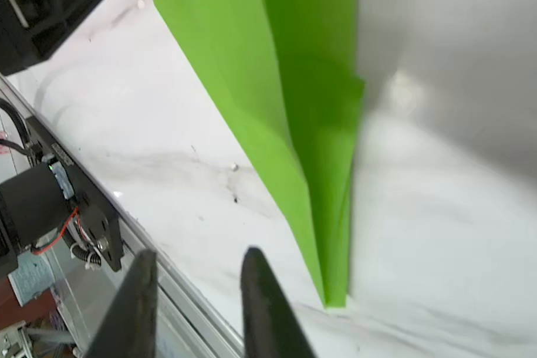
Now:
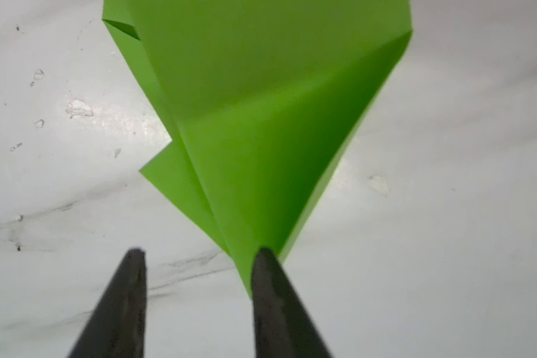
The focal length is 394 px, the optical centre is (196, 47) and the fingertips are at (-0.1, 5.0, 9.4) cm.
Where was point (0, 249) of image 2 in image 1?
[220, 194]
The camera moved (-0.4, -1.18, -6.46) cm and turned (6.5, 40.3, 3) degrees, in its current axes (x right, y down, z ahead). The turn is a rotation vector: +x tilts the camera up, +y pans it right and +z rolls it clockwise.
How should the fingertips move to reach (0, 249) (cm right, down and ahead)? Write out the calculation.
Same point in image 1: (220, 194)
Lens distortion: small
Corrected for the turn = (220, 194) rotated by (-6.5, -40.3, -3) degrees = (-95, 300)
Parallax in x = -95 - 0 = -95 px
Pixels from centre = -95 - 196 = -291 px
Depth = (focal length * move right - pixels from centre * move ahead) / parallax = (394 * (-0.4) - (-291) * (-6.46)) / (-95) = (-157.6 - 1879.86) / (-95) = -2037.46 / (-95) = 21.4 cm
Right of the camera ≈ -10.7 cm
Down from the camera ≈ 10.4 cm
Offset = (right, down, depth) - fingertips = (-10.7, 10.4, 21.4) - (-0.1, 5.0, 9.4) = (-10.6, 5.4, 12.0) cm
Is that point where the fingertips would close? no
